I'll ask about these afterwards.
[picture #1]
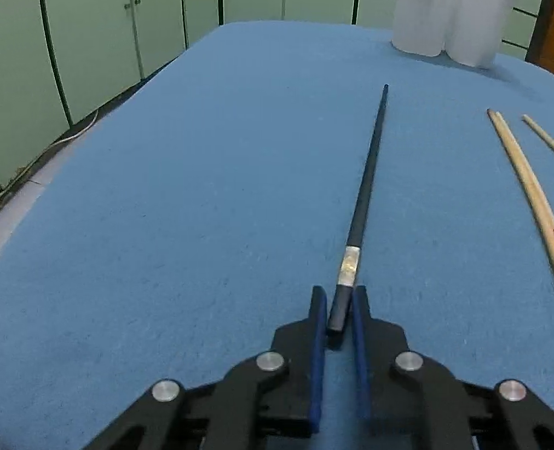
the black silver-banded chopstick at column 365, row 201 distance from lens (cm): 16.3
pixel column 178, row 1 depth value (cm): 156.0
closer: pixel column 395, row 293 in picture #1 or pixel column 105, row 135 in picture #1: pixel column 395, row 293 in picture #1
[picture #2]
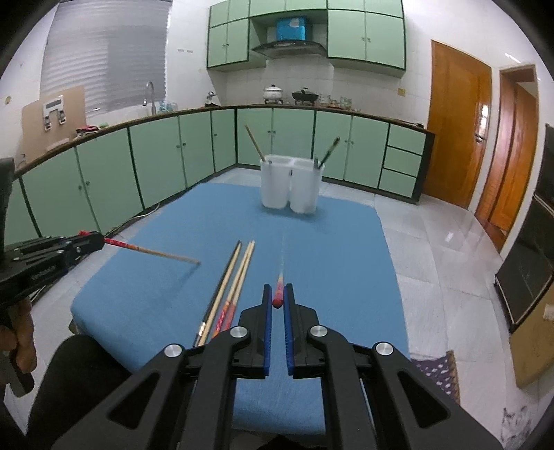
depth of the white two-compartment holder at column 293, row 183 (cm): 50.0
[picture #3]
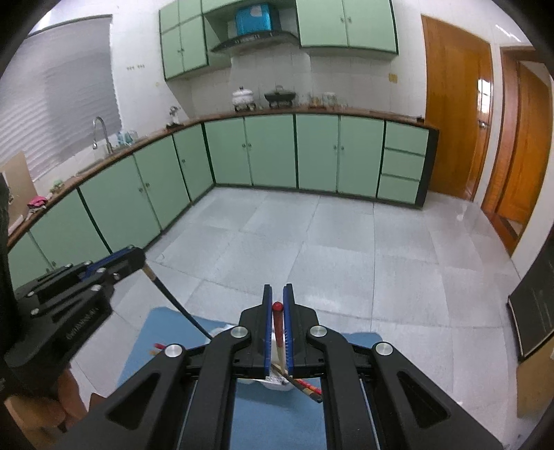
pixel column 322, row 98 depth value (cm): 147.4
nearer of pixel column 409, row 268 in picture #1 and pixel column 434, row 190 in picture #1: pixel column 409, row 268 in picture #1
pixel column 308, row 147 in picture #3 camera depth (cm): 167.1
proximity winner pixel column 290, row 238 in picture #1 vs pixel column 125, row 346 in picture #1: pixel column 125, row 346 in picture #1
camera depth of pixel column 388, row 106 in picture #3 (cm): 159.5
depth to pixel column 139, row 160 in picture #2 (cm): 128.2
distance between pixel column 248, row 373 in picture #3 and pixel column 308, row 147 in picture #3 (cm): 181.7
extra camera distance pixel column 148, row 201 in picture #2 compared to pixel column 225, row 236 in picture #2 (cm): 105.4
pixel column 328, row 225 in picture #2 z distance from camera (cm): 49.1
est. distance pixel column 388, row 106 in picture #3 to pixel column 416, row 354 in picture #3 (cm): 208.0
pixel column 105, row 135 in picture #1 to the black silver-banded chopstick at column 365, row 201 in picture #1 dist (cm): 20.2
